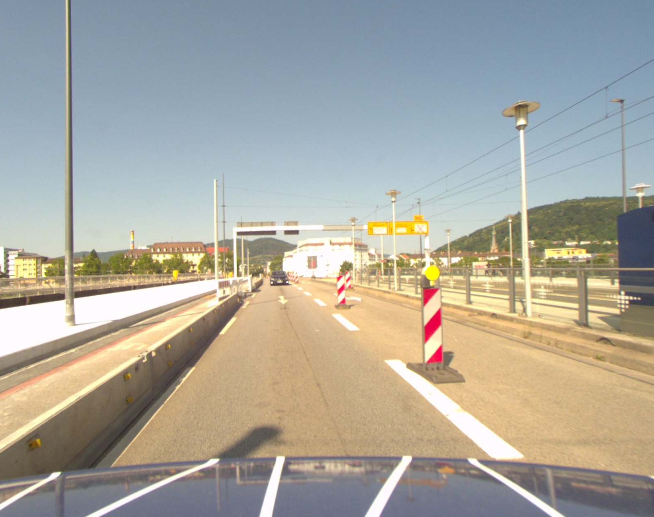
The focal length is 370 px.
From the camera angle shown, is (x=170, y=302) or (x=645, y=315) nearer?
(x=645, y=315)

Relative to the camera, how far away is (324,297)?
19.8 m

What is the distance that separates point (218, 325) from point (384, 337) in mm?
4443

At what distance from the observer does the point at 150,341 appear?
8.34 metres

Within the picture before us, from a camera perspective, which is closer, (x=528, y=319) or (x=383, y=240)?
(x=528, y=319)

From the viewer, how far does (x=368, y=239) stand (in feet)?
186

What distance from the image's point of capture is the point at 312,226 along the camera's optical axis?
55358 mm

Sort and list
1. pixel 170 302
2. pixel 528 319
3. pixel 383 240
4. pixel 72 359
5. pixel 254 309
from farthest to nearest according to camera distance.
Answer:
pixel 383 240, pixel 170 302, pixel 254 309, pixel 528 319, pixel 72 359

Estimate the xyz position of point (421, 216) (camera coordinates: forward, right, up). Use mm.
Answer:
(58030, 13244, 6231)

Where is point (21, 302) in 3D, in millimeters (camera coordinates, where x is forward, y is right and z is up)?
(13820, -12617, -1779)

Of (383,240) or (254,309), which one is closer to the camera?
(254,309)

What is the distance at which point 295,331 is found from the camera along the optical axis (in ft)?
31.1

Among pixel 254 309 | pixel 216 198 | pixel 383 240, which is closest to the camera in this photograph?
pixel 254 309

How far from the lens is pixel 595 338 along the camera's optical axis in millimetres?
6836

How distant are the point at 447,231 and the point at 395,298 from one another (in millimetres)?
22206

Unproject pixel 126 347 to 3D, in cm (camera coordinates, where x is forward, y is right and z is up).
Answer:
(767, -446, -196)

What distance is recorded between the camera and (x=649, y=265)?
6.12 meters

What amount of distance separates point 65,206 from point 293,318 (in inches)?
280

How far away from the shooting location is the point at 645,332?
6.24 meters

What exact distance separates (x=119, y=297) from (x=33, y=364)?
46.7 feet

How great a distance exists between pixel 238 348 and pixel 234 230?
47.7 metres

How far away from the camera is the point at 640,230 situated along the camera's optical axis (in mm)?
6277

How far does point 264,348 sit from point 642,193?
1903cm
